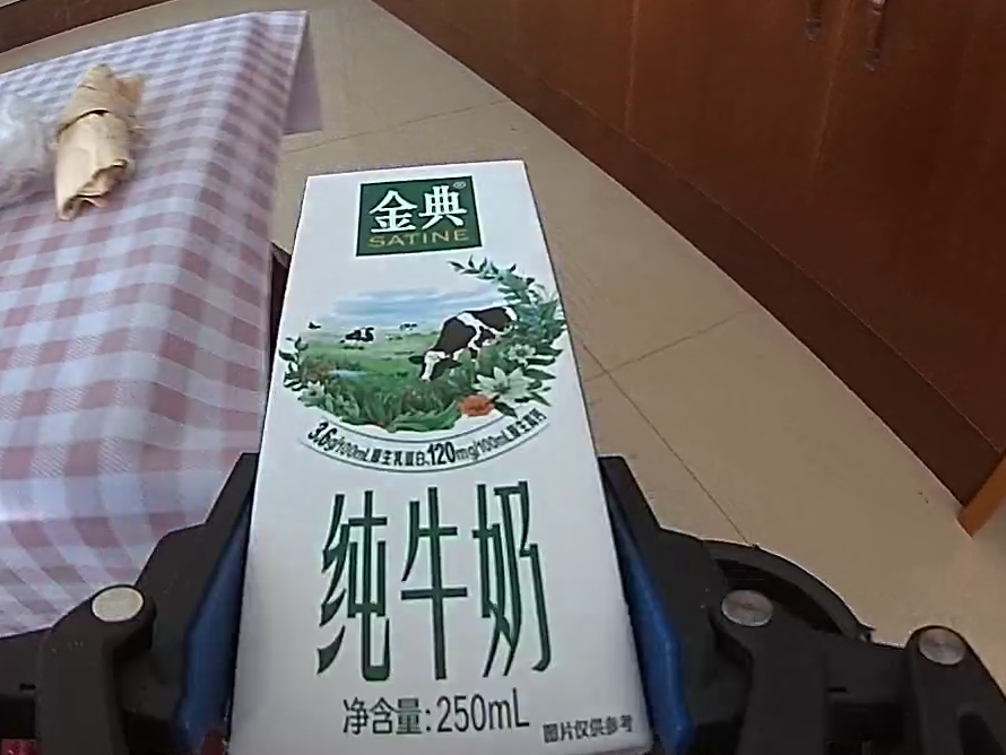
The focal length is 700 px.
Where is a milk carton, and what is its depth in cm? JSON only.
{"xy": [435, 636], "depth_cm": 8.2}
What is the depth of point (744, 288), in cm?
94.5
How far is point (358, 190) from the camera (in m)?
0.157
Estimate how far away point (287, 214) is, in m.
1.183
